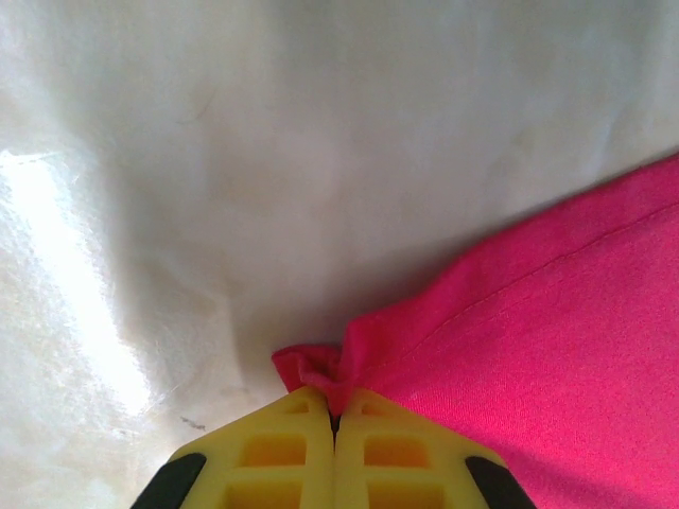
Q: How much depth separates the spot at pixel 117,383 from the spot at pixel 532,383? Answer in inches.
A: 1.1 inches
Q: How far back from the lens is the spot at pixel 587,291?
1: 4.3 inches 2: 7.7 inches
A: 1
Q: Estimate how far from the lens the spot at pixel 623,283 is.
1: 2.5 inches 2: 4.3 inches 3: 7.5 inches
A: 2
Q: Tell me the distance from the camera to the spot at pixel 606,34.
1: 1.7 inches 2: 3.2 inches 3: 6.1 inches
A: 2
